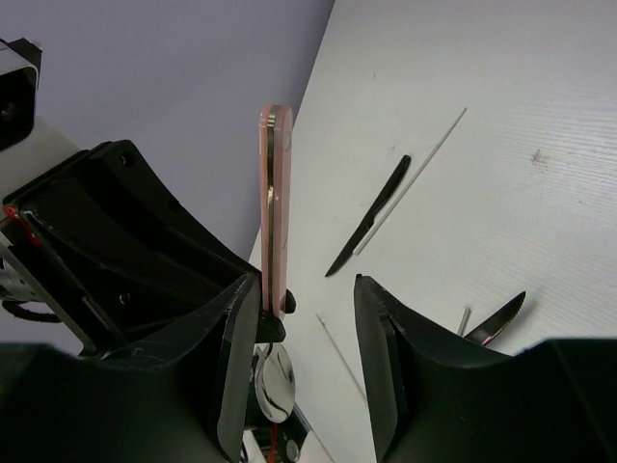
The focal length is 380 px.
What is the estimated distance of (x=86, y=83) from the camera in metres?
0.591

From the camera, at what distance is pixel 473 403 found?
0.162ft

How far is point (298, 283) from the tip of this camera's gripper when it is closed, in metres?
0.498

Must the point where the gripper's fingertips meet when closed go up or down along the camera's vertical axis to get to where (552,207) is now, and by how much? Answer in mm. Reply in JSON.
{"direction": "up", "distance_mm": 40}

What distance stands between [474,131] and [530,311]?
198 mm

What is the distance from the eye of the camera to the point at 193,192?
2.420 ft

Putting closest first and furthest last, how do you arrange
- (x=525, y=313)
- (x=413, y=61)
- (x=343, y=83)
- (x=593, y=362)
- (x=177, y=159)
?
(x=593, y=362)
(x=525, y=313)
(x=413, y=61)
(x=343, y=83)
(x=177, y=159)

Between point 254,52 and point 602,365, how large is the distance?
2.473 ft

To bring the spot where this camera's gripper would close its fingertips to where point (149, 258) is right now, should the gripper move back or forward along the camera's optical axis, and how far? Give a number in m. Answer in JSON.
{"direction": "forward", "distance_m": 0.023}

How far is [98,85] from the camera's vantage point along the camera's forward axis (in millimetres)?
600

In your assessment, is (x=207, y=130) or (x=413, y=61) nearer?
(x=413, y=61)

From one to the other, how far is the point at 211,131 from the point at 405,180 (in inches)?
15.64

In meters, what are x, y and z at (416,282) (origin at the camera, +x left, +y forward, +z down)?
(-0.131, 0.444, 0.061)

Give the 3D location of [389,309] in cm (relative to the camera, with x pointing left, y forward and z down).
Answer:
(-2.3, 10.2, 2.1)

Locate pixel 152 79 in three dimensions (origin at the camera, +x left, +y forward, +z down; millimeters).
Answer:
(256, 633, -252)

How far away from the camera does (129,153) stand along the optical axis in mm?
186

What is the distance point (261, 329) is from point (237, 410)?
0.236ft

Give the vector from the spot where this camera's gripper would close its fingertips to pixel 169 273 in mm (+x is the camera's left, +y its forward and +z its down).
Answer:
(63, 25, -1)

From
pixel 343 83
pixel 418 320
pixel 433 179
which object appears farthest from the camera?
pixel 343 83

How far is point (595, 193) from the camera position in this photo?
313 millimetres

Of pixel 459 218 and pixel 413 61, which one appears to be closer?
pixel 459 218

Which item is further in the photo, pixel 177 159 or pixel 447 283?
pixel 177 159

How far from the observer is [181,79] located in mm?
654

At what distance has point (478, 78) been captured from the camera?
16.66 inches

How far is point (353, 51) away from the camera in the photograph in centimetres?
63.0

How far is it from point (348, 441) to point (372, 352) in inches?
17.55

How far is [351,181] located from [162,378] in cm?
53.5
